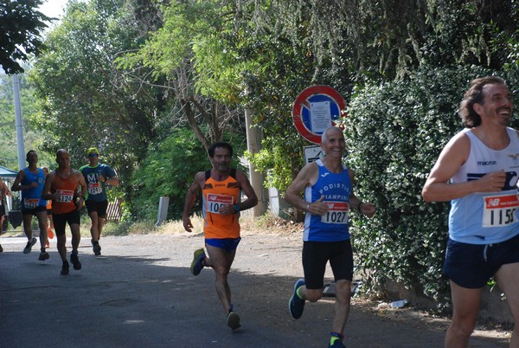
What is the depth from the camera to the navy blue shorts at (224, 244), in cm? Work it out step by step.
Edges: (204, 241), (240, 240)
True size parallel to the image plane ≈ 35.8 cm
Apparent size = √((240 - 204)² + (241 - 240)²) = 36 px
Focal length ≈ 830 px
Depth = focal length · true size / apparent size = 830 · 35.8 / 36 = 825.4 cm
